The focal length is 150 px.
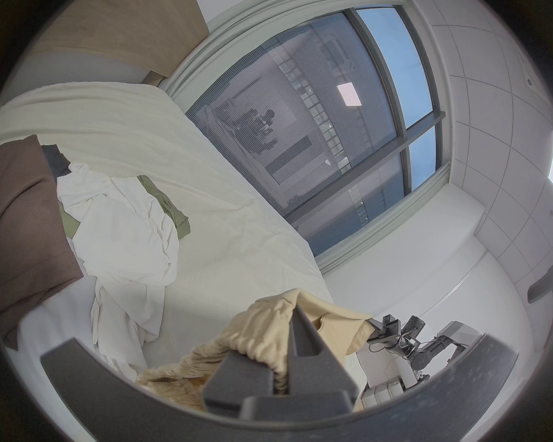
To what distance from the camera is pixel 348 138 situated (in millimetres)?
1201

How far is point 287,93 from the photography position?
909 millimetres

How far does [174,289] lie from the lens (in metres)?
0.23

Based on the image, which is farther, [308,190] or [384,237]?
[384,237]

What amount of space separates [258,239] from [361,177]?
4.099ft

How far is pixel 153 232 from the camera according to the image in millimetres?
210

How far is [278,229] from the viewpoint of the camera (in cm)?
101.1

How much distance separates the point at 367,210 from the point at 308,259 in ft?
3.67

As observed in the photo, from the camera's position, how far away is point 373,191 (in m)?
1.56

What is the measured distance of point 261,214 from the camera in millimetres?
885

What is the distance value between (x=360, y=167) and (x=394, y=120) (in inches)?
25.75

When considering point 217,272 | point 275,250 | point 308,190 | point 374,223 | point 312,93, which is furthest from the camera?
point 374,223

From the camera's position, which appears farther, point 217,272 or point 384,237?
point 384,237

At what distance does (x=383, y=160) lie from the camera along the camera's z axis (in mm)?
1250

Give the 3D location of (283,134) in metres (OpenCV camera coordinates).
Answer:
(0.050, -0.711, 1.108)

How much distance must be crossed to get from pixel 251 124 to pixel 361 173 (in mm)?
1101

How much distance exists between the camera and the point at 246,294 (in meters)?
0.38

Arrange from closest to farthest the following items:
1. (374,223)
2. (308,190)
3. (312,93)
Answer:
(312,93) < (308,190) < (374,223)

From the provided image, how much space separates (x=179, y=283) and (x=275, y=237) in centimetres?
63.7

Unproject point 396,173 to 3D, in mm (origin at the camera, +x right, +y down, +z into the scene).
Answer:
(1448, -593, 1481)

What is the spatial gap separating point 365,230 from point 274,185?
1242mm

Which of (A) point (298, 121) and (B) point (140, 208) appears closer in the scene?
(B) point (140, 208)

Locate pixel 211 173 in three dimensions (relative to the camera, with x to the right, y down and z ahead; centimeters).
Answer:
(-29.7, -21.8, 62.3)
